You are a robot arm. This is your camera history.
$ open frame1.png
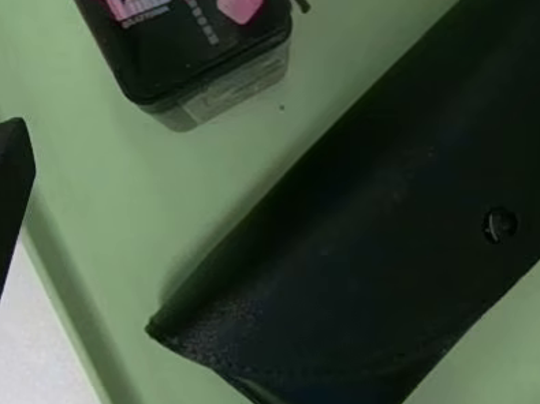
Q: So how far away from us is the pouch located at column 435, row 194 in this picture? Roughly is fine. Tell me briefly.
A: The depth is 24 cm.
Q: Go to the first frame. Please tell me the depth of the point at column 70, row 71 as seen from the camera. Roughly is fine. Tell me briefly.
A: Roughly 28 cm from the viewpoint.
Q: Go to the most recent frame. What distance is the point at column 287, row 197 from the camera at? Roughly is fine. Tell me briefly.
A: About 25 cm.
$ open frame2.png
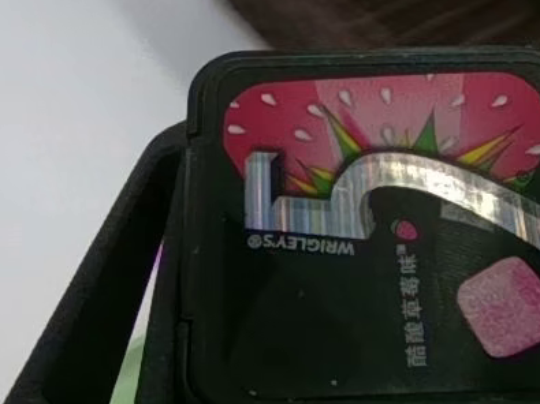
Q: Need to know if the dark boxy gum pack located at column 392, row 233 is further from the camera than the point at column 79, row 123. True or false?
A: False.
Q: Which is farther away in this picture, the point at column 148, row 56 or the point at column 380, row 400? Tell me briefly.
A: The point at column 148, row 56 is further.
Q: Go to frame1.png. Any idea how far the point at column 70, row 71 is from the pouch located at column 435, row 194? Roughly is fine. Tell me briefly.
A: Around 12 cm.
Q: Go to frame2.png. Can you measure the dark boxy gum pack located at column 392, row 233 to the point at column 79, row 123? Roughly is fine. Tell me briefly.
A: The distance is about 33 cm.
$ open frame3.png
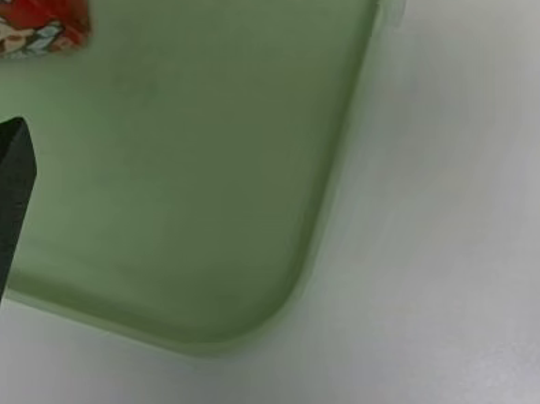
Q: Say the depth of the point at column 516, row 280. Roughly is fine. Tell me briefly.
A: Somewhere near 26 cm.
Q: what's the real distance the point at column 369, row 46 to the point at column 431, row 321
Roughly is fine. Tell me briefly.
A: Roughly 8 cm.
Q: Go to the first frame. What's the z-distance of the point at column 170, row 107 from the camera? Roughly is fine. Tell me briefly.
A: I'd say 21 cm.
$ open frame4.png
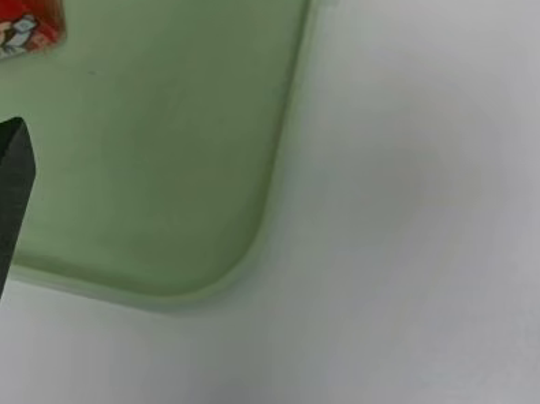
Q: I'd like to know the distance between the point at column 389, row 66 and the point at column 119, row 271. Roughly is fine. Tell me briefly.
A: ~11 cm
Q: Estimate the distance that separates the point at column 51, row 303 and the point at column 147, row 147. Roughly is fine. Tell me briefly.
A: roughly 6 cm
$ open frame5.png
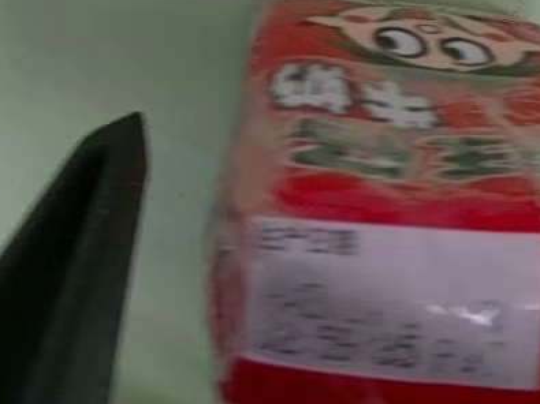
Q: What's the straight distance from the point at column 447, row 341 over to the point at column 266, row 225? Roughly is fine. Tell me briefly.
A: They're about 2 cm apart.
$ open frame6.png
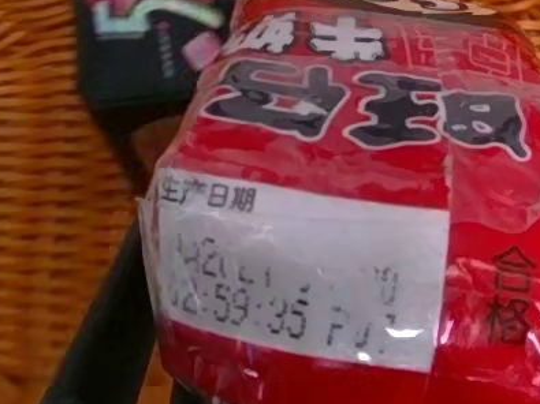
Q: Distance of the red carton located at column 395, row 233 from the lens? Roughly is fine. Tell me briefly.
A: Looks like 7 cm.
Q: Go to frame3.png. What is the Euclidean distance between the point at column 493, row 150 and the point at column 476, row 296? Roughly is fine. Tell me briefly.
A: The distance is about 4 cm.
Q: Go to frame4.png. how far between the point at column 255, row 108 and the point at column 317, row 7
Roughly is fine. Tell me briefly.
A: 4 cm or so.
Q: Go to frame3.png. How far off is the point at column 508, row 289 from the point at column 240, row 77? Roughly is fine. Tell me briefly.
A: 10 cm
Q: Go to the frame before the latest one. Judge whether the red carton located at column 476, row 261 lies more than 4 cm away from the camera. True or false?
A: True.
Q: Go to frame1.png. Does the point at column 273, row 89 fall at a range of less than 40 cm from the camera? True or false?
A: True.
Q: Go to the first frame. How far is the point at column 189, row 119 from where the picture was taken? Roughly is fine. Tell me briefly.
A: It's about 25 cm away.
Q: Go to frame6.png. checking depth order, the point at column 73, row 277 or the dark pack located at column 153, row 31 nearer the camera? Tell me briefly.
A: It looks like the dark pack located at column 153, row 31 is nearer.
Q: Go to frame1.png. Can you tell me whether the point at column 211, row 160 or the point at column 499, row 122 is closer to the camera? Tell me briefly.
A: Going with the point at column 499, row 122.
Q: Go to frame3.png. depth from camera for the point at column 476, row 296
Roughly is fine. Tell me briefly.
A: 26 cm from the camera.
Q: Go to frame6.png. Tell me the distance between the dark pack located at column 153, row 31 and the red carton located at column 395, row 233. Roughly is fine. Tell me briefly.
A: The distance is about 16 cm.
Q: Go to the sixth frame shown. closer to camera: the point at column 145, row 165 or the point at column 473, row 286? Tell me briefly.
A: That's the point at column 473, row 286.
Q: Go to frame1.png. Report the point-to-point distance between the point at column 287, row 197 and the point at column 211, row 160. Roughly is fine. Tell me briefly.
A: My estimate is 4 cm.
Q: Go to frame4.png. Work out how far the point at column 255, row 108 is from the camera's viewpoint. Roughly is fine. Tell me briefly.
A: 30 cm or so.
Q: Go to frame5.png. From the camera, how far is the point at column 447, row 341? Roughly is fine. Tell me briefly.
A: I'd estimate 7 cm.
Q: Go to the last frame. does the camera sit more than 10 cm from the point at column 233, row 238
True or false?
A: False.
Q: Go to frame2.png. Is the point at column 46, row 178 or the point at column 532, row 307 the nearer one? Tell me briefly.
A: The point at column 532, row 307, I think.
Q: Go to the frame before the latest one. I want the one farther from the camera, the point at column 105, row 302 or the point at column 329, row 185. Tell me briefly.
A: The point at column 105, row 302 is deeper.
